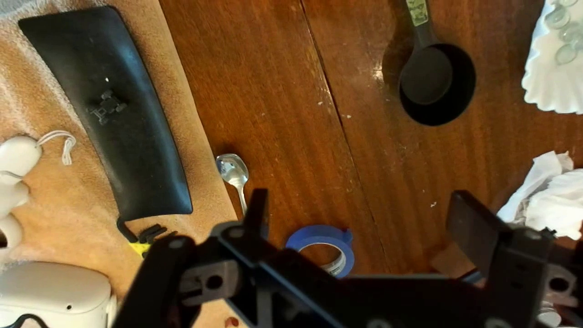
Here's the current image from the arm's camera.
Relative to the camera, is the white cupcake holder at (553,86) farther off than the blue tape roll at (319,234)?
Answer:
no
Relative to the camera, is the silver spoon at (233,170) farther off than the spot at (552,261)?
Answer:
yes
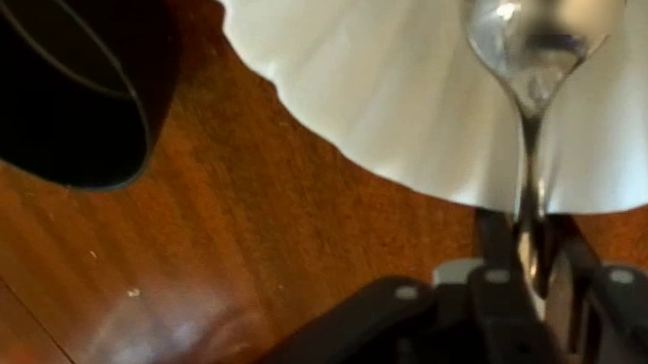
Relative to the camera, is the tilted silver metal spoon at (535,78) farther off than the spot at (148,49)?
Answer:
no
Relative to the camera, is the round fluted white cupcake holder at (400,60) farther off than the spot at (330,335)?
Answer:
yes
